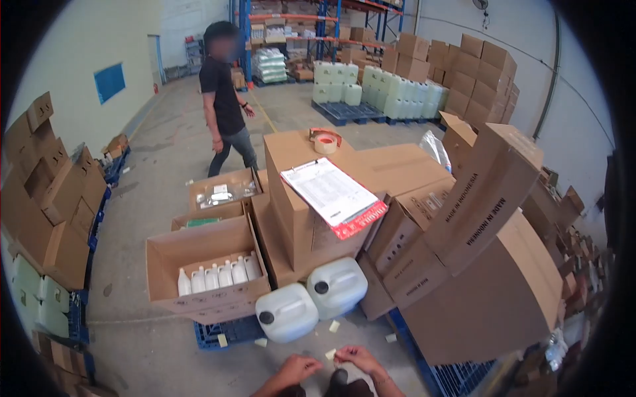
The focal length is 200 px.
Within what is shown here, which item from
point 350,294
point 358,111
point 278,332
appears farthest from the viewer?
point 358,111

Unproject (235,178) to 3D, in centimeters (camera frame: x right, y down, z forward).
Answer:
(-62.6, -20.4, 161.9)

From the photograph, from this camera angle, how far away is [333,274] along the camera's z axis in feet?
3.266

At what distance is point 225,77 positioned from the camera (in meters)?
1.159

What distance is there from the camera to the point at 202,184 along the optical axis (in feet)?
5.281

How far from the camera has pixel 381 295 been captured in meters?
1.258

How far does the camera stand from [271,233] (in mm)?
1143

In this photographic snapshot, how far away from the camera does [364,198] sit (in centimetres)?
68.2

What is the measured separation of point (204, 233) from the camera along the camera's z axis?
94.5 cm

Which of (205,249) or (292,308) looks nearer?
(292,308)

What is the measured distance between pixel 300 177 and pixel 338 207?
19.2 cm

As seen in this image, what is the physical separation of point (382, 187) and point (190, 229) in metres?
0.932

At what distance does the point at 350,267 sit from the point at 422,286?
40.1 centimetres

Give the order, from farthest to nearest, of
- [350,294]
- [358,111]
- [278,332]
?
[358,111] > [350,294] > [278,332]

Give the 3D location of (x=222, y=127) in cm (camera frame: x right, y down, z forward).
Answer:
(-64.7, -55.8, 133.2)

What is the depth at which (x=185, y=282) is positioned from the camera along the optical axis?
0.933m

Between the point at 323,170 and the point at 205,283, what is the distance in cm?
86.9

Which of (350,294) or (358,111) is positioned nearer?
(350,294)

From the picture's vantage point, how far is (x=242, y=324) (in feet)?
3.830

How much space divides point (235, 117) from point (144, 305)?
6.373 ft

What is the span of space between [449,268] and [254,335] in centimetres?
124.4

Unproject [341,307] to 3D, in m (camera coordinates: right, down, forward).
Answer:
(0.163, 0.550, 0.961)
